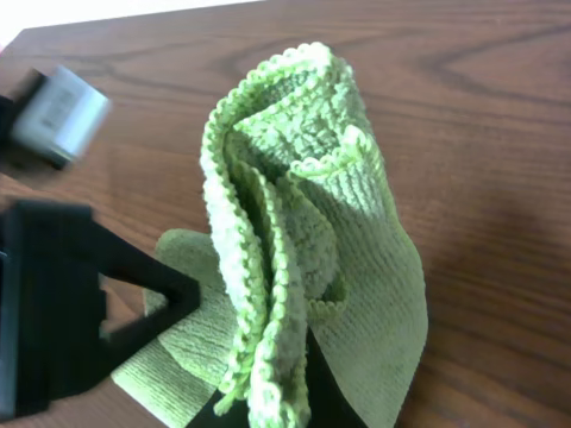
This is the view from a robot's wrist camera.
Does the spot at (11,164) appear deeper in the image than the spot at (57,327)? Answer yes or no.

Yes.

Estimate the distance between the camera and the spot at (68,372).

5.0 inches.

Give the depth of the spot at (531,288) relative to the camera.

7.5 inches.

depth check: the spot at (121,104) beyond the spot at (518,89)? Answer yes or no.

Yes.

distance camera the spot at (7,29)

26.9 inches.

Roughly how far is the spot at (68,372) from the spot at (57,327) in the actual scene?

0.7 inches.

Determine the distance from the spot at (7,29) to the spot at (121,104).

18.8 inches.

